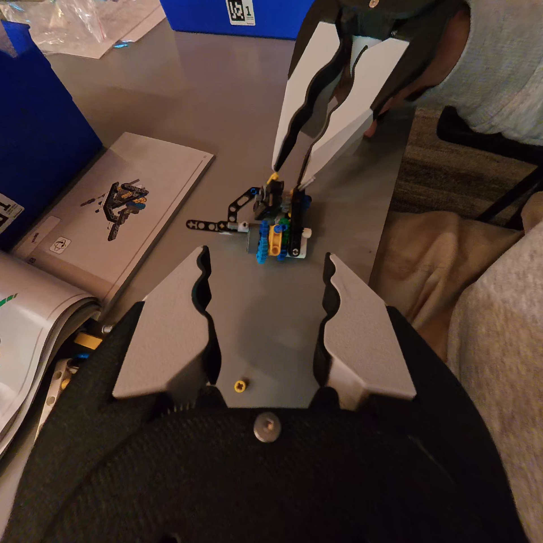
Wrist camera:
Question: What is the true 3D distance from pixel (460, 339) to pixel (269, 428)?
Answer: ~7.1 in

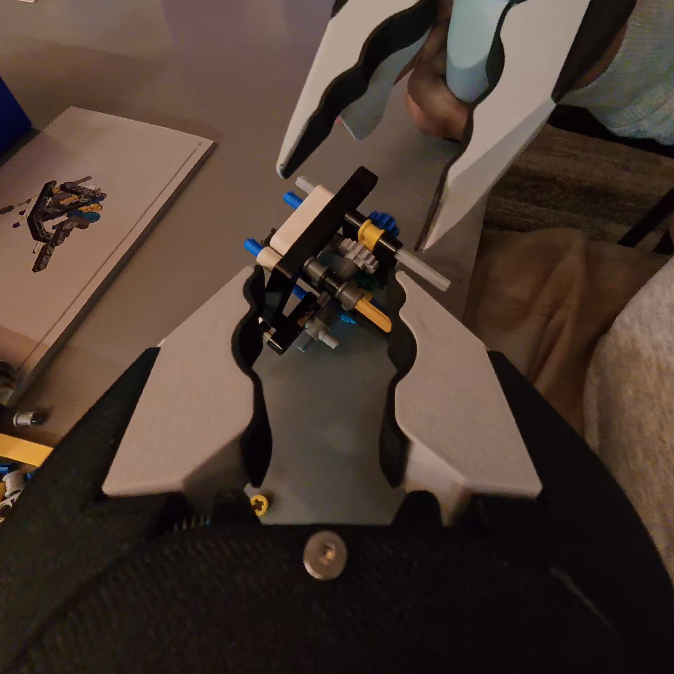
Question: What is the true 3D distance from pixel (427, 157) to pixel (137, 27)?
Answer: ~12.3 in

